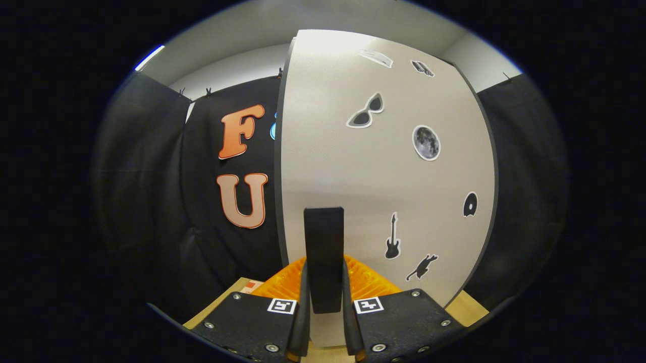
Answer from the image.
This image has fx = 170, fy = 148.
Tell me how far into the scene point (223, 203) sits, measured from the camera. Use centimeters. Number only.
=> 74.7
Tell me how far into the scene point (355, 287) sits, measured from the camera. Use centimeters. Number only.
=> 8.9
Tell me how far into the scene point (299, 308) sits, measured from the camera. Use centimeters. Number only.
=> 6.7
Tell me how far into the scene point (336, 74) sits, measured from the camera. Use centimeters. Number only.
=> 15.9
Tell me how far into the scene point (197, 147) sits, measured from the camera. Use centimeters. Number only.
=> 74.5
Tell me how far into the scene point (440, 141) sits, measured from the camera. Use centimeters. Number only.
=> 17.0
